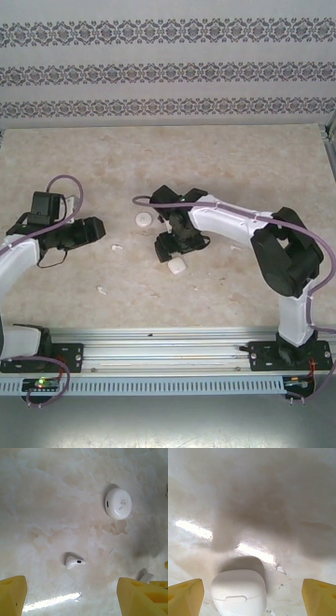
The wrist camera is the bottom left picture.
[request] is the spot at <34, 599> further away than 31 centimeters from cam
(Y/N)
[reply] N
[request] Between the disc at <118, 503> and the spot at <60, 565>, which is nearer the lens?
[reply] spot at <60, 565>
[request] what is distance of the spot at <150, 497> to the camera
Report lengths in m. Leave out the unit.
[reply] 0.300
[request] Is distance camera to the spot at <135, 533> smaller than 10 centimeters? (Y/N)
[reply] N
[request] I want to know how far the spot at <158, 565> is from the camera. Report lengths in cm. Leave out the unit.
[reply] 32.3
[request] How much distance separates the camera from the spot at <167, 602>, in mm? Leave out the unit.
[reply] 73
